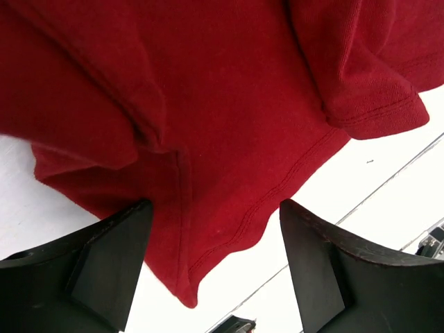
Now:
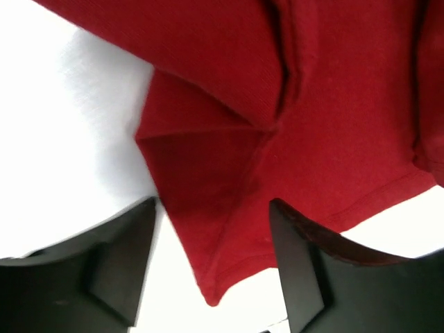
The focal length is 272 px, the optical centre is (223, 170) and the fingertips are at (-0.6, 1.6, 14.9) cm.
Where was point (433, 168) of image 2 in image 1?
[343, 125]
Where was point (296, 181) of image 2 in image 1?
[224, 170]
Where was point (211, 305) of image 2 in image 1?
[191, 307]
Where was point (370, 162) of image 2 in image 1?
[290, 133]
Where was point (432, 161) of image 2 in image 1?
[340, 119]
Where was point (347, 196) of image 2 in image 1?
[280, 169]
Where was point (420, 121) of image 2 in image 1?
[320, 86]
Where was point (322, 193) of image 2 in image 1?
[255, 173]
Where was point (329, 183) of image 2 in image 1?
[258, 163]
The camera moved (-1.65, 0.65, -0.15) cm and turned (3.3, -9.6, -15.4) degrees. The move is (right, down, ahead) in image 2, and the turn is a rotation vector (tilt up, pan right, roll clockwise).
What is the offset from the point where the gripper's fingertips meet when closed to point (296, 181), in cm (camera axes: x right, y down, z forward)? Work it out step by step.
Same point in image 1: (224, 170)
Lens distortion: small
Without the rotation = (224, 170) rotated by (-3.3, 9.6, 15.4) degrees = (267, 192)
Shift in x = 267 - 296 = -29 px
Pixels from centre = 267 - 223 = 44 px
Depth = (focal length * move right - pixels from centre * move ahead) / shift = (272 * (-1.65) - 44 * (-0.15)) / (-29) = (-448.8 - (-6.6)) / (-29) = -442.2 / (-29) = 15.2 cm
Right of the camera = (x - centre x) * depth / focal length = (296 - 223) * 15.2 / 272 = 4.1 cm
Down from the camera = (y - centre y) * depth / focal length = (181 - 170) * 15.2 / 272 = 0.6 cm
From the fingertips = (right, down, depth) - fingertips = (4.1, 0.6, 15.2) - (-0.6, 1.6, 14.9) = (4.7, -1.0, 0.3) cm
If I closed now, would that point be between the fingertips? maybe
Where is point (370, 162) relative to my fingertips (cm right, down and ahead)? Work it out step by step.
Same point in image 1: (290, 133)
Lens distortion: small, but the shift is too small to rely on once the turn is undone
Depth by eye ≈ 16.6 cm
Right of the camera = (x - centre x) * depth / focal length = (370 - 223) * 16.6 / 272 = 9.0 cm
Down from the camera = (y - centre y) * depth / focal length = (162 - 170) * 16.6 / 272 = -0.5 cm
From the fingertips = (right, down, depth) - fingertips = (9.0, -0.5, 16.6) - (-0.6, 1.6, 14.9) = (9.6, -2.1, 1.7) cm
If I closed now, would that point be between the fingertips? no
